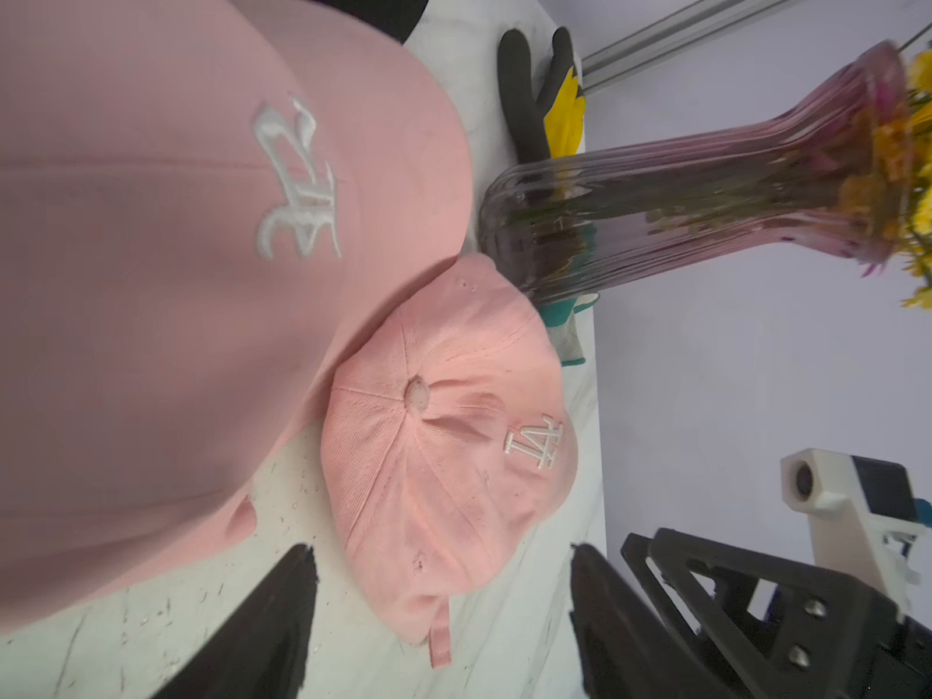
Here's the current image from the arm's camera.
Question: i'm wondering: would 0.13 m forward leave the fingertips short of the pink cap @ (447, 440)? Write 1 for yes and 0 for no.
Answer: 0

Question: If the robot picked up the pink cap @ (447, 440), which horizontal direction would it need to carry it to reach the vase?
Answer: right

Question: Which way, up or down in the image, would the pink cap @ (447, 440) have to slide to end up at the vase?
Answer: up

